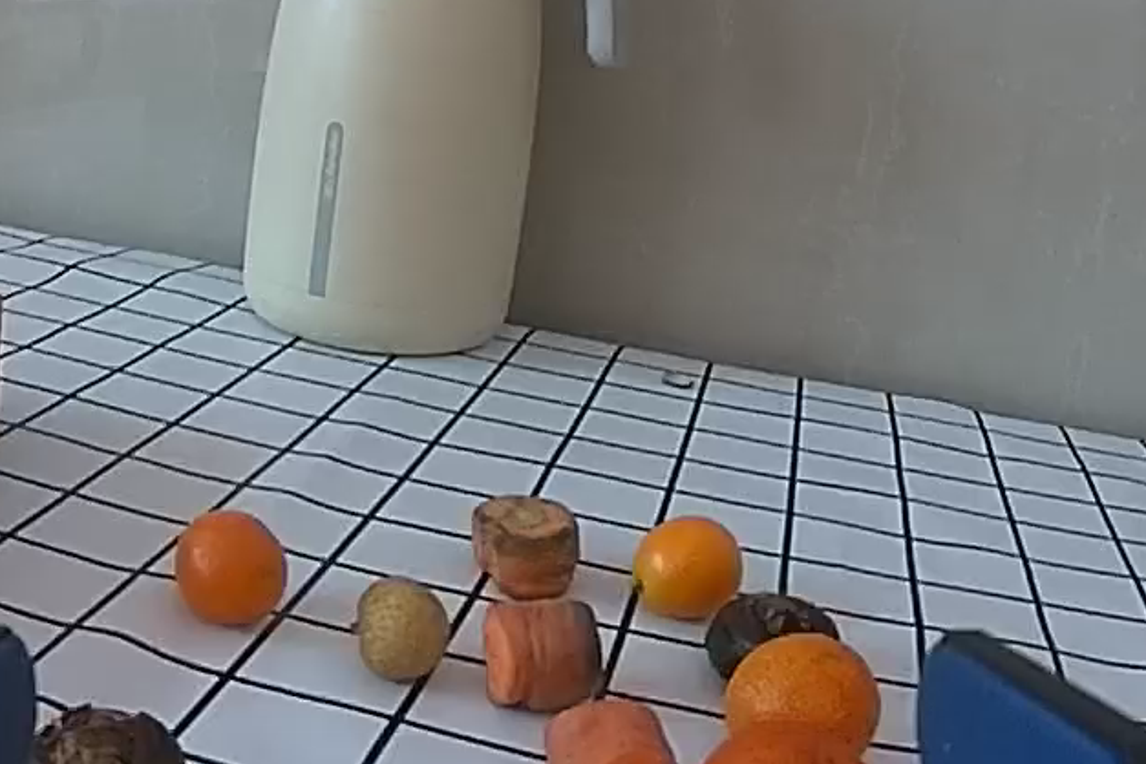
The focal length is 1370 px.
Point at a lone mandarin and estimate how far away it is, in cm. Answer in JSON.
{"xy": [233, 563], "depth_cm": 37.6}
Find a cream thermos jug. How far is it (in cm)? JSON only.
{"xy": [388, 99], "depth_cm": 61.8}
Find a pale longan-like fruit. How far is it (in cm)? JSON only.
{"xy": [404, 629], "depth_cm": 36.0}
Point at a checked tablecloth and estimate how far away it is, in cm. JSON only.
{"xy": [1066, 540], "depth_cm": 53.0}
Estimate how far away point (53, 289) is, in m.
0.678
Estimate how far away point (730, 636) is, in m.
0.388
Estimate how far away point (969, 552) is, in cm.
50.5
